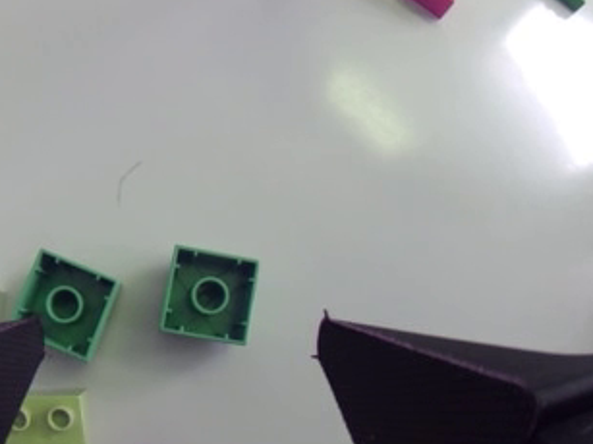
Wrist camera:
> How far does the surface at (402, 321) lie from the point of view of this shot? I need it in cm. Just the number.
19.7
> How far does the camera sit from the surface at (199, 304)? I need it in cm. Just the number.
15.7
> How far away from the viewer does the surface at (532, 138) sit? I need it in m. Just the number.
0.259
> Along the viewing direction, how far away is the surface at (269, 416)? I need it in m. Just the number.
0.168
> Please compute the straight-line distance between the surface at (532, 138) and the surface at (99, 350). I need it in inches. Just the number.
11.0
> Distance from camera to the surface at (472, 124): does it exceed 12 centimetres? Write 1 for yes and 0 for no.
1
